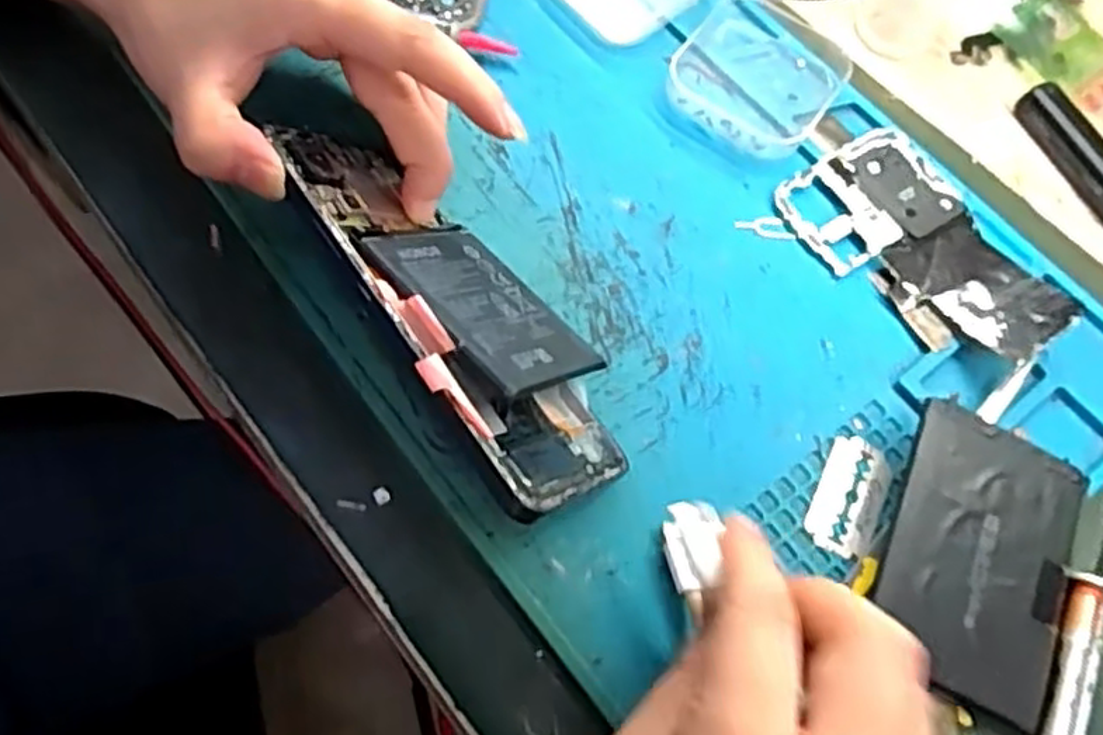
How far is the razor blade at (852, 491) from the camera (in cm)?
31.0
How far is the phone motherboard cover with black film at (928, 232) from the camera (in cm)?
34.6
